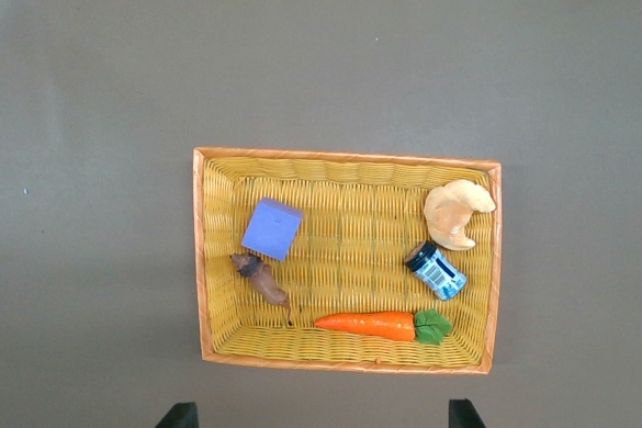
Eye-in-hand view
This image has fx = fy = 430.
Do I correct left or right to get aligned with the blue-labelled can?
right
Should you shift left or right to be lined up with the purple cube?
left
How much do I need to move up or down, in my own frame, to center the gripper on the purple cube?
5.2 cm up
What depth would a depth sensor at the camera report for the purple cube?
54.2 cm
